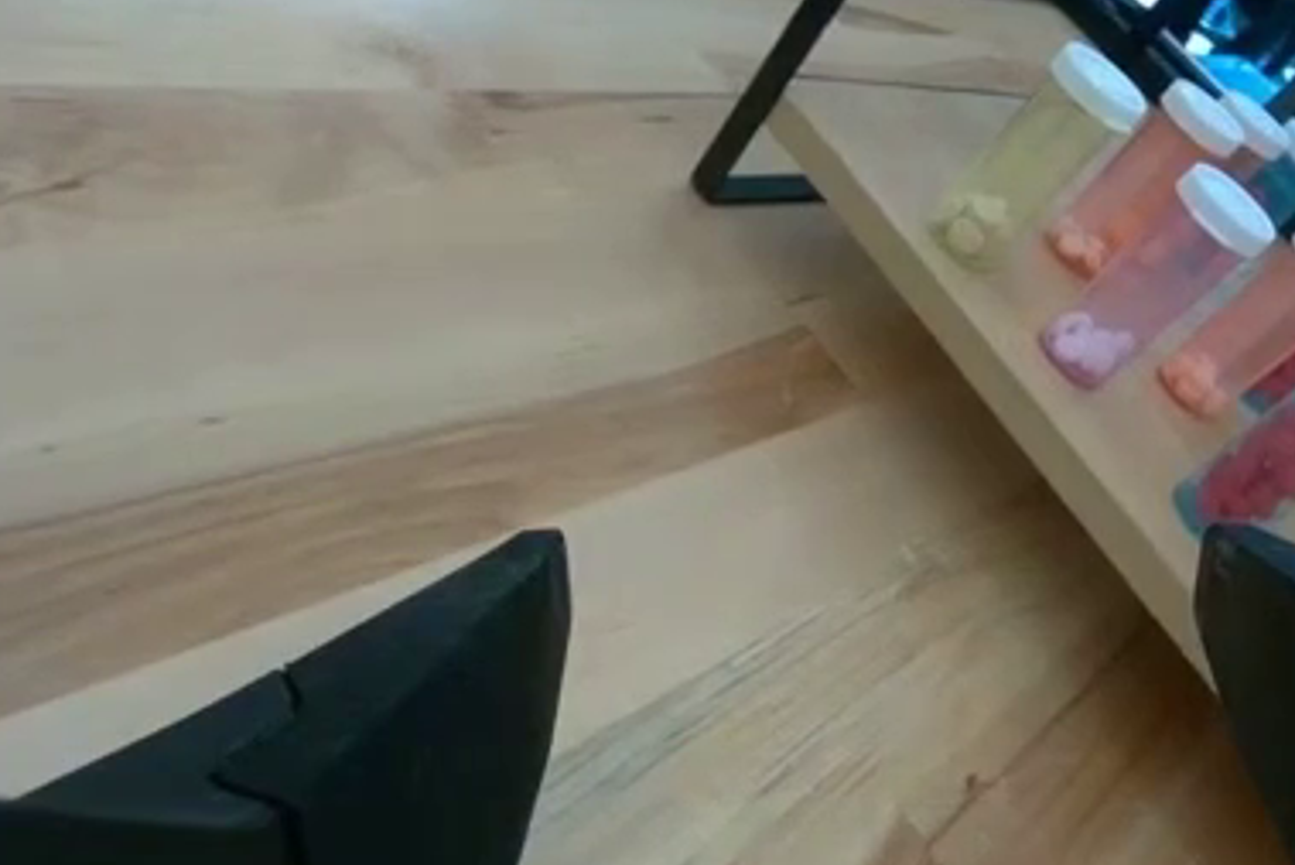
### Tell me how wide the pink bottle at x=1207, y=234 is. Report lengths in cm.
2.2

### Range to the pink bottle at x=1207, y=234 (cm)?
26.9

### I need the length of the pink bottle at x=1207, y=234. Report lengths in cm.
6.4

